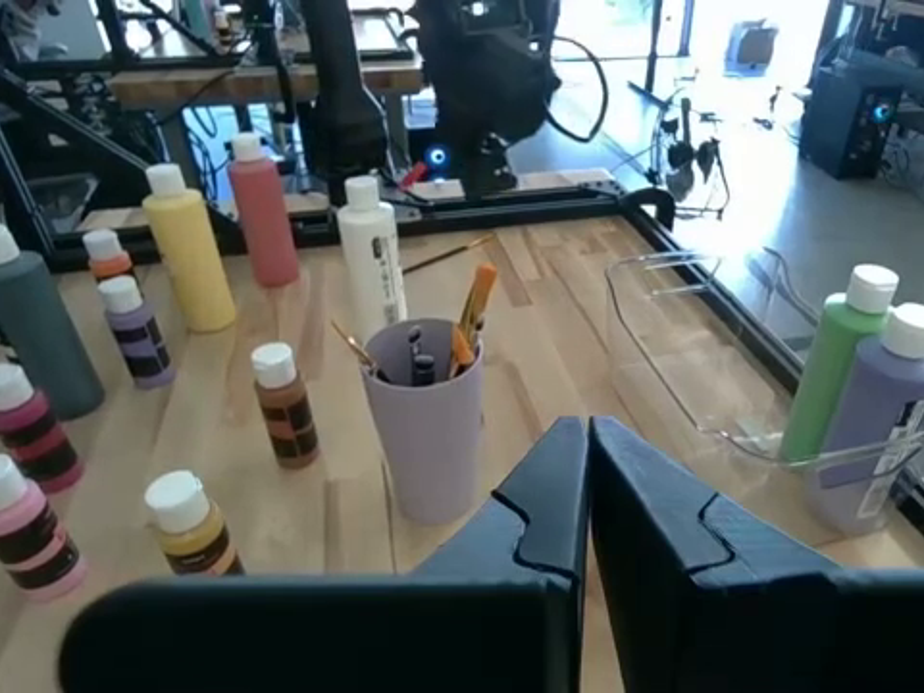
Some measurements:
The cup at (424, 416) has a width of 6.8cm.
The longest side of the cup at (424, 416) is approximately 14.2cm.
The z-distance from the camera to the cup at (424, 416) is 37.8cm.
